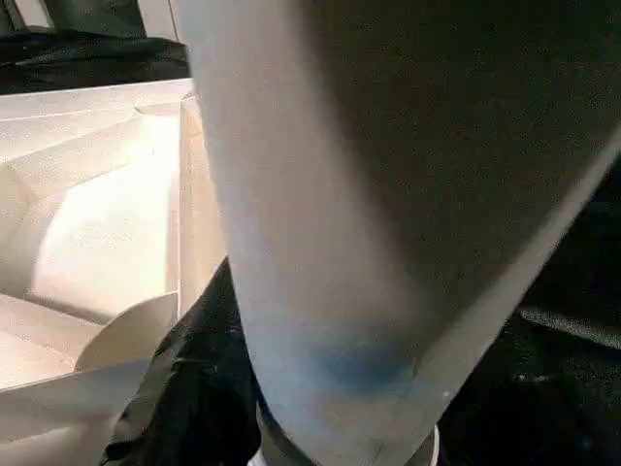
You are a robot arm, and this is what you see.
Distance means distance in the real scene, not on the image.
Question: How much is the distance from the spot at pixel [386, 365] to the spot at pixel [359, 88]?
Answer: It comes to 4.2 centimeters.

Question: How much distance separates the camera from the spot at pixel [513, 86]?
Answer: Around 3.5 centimeters.

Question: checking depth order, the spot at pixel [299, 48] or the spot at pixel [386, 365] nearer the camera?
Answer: The spot at pixel [299, 48] is nearer.

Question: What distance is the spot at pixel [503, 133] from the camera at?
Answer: Close to 3.7 centimeters.

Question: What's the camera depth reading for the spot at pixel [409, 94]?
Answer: Maybe 3.6 centimeters.

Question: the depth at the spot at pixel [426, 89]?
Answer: 3.6 centimeters.

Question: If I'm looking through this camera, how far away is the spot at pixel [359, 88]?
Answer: The depth is 3.7 centimeters.

